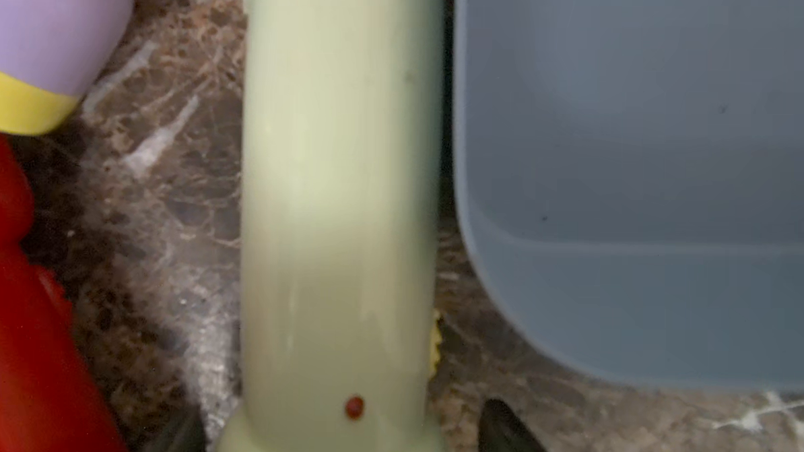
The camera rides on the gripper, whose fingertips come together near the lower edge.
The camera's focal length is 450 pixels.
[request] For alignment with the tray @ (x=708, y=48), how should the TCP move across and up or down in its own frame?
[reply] The gripper should go 8.0 centimetres right and 6.6 centimetres up.
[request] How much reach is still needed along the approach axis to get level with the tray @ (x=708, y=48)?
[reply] About 3.7 centimetres along the axis.
